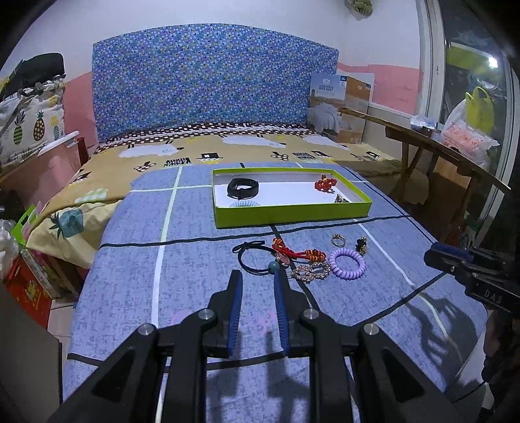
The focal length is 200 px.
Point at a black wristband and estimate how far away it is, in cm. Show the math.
Position in the image: (244, 193)
Edge pixels: (227, 188), (258, 188)
Size in pixels = 258 - 227 = 31 px
Physical size ~ 5.6 cm
Depth = focal length * physical size / size in pixels = 200 * 5.6 / 31 = 36.1 cm
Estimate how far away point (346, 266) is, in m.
0.236
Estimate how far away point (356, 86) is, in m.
1.029
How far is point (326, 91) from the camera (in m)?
1.180
